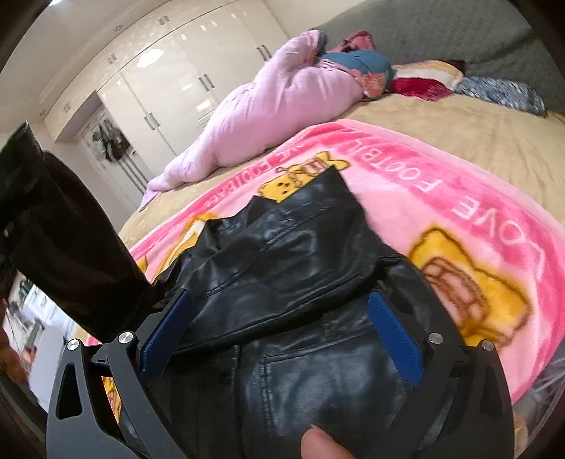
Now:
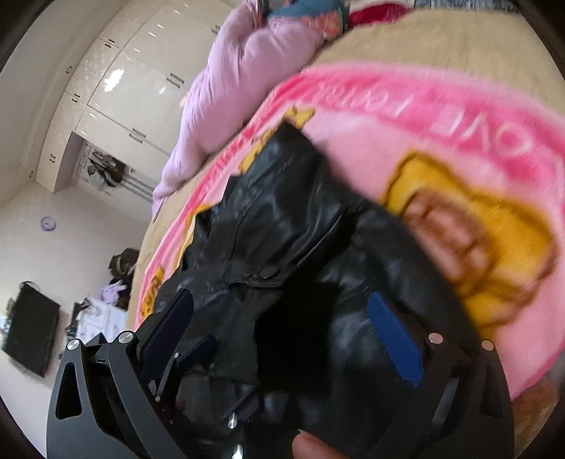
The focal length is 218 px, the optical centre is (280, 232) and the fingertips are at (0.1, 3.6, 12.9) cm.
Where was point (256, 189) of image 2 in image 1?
[294, 219]
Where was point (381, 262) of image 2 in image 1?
[410, 304]
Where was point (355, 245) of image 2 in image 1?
[381, 288]
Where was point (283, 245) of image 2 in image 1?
[313, 276]
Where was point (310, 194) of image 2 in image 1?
[347, 238]
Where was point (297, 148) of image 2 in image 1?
[341, 194]
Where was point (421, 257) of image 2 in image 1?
[439, 304]
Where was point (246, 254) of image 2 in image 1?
[266, 274]
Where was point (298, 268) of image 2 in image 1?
[324, 298]
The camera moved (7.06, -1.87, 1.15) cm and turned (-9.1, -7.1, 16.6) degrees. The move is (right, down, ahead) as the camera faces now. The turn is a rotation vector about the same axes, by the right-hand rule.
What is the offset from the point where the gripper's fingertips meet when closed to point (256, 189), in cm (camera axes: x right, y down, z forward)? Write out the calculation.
Match in image 1: (294, 219)
Lens distortion: small
With the camera's turn undone = (294, 219) rotated by (9.1, 7.1, -16.6) degrees = (312, 176)
Disparity in x = 312 − 256 = 56 px
Pixels from centre = 312 − 280 = 32 px
Depth = (focal length × move right − pixels from centre × move ahead) ÷ disparity = (218 × 7.06 − 32 × 1.15) ÷ 56 = (1539.08 − 36.8) ÷ 56 = 1502.28 ÷ 56 = 26.8 cm
Right of the camera ≈ -3.1 cm
Down from the camera ≈ -5.3 cm
From the fingertips = (right, down, depth) − fingertips = (-3.1, -5.3, 26.8) − (0.1, 3.6, 12.9) = (-3.2, -8.9, 13.9) cm
Would closing now pinch that exact spot? no
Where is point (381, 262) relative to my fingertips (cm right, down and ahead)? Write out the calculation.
Match in image 1: (410, 304)
Lens distortion: too large to triangulate
Depth by eye ≈ 13.1 cm
Right of the camera ≈ 6.6 cm
Down from the camera ≈ 2.0 cm
From the fingertips = (right, down, depth) − fingertips = (6.6, 2.0, 13.1) − (0.1, 3.6, 12.9) = (6.5, -1.6, 0.2) cm
Would closing now pinch that exact spot? no
